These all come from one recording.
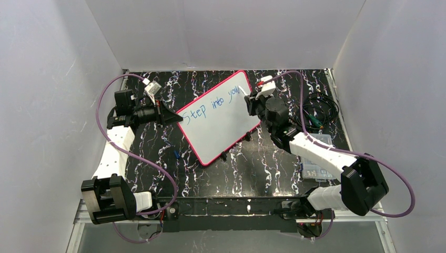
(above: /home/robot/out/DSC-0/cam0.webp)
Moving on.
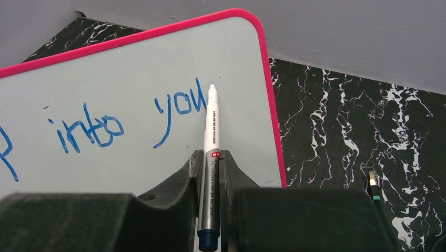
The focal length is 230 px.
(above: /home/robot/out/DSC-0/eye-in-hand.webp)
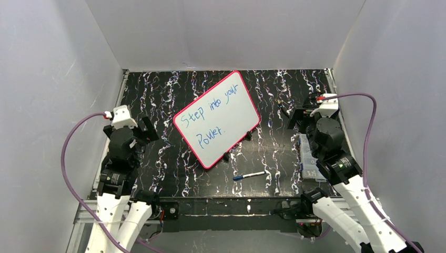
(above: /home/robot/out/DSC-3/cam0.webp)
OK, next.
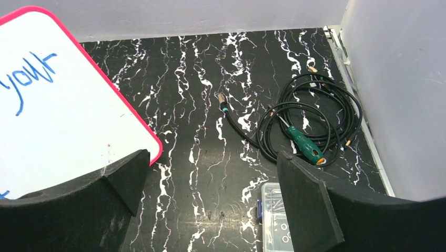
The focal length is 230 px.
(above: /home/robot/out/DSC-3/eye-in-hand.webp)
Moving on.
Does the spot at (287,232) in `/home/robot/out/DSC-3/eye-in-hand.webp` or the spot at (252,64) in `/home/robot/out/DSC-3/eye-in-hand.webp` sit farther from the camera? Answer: The spot at (252,64) in `/home/robot/out/DSC-3/eye-in-hand.webp` is the farther one.
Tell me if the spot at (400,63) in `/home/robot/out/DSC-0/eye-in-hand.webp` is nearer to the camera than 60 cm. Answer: Yes
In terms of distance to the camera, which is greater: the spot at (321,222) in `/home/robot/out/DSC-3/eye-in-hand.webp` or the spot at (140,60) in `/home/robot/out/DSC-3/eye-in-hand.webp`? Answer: It would be the spot at (140,60) in `/home/robot/out/DSC-3/eye-in-hand.webp`.
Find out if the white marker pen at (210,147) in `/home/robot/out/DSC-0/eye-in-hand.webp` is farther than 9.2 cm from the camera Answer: Yes
